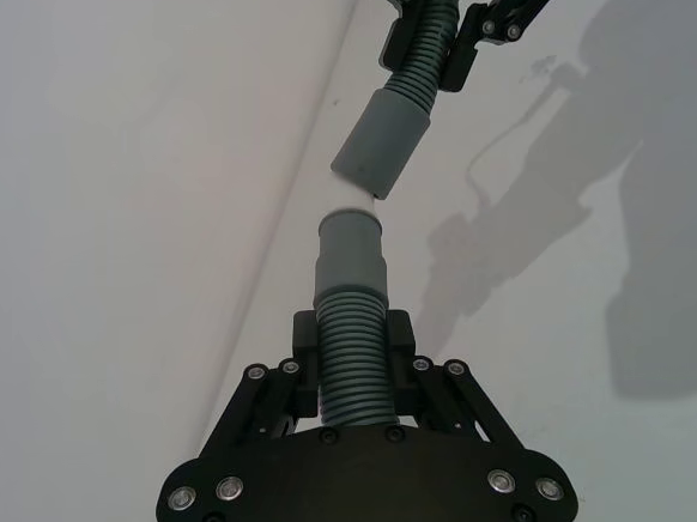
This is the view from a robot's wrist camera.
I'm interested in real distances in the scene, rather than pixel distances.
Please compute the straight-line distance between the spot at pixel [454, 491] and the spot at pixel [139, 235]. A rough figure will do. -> Measured in 3D, the distance from the spot at pixel [454, 491] to the spot at pixel [139, 235] is 0.42 m.
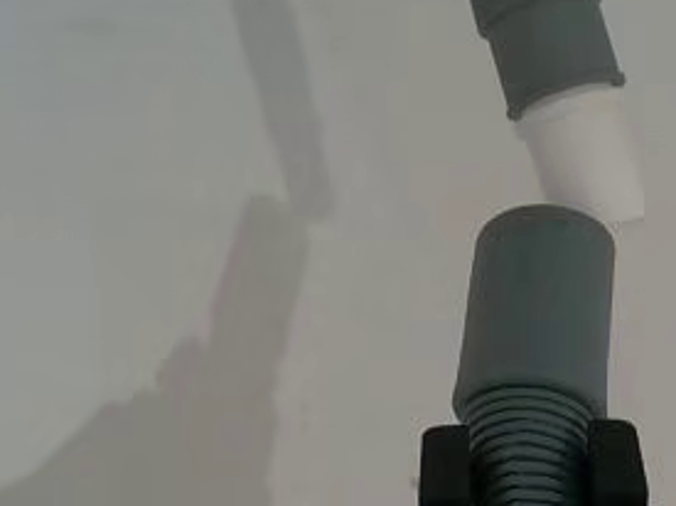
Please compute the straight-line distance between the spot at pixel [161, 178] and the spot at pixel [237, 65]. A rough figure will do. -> Measured in 3D, the distance from the spot at pixel [161, 178] to the spot at pixel [237, 65] is 0.04 m.
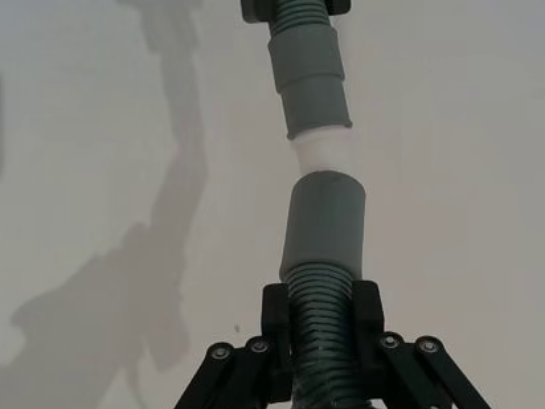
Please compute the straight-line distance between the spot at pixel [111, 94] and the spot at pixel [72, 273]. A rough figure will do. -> Measured in 3D, the distance from the spot at pixel [111, 94] to the spot at pixel [72, 273] is 0.08 m.
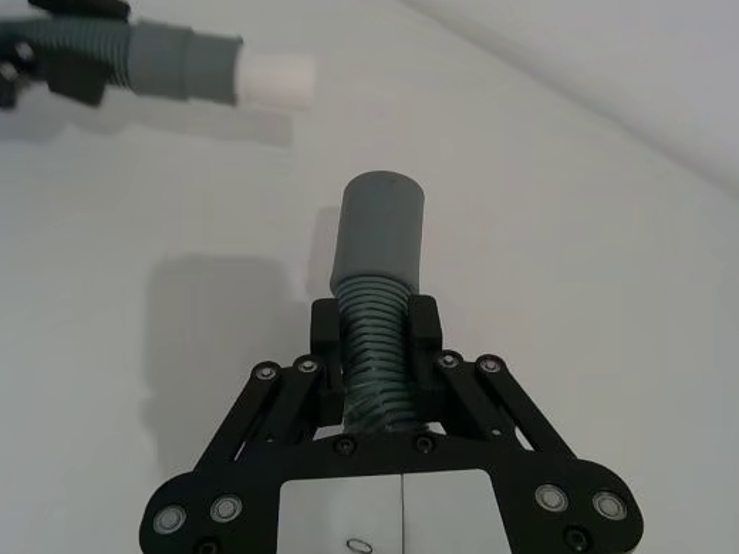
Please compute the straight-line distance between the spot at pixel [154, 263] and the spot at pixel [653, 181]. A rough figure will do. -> Measured in 3D, the distance from the spot at pixel [154, 263] to the spot at pixel [653, 181] is 0.22 m.
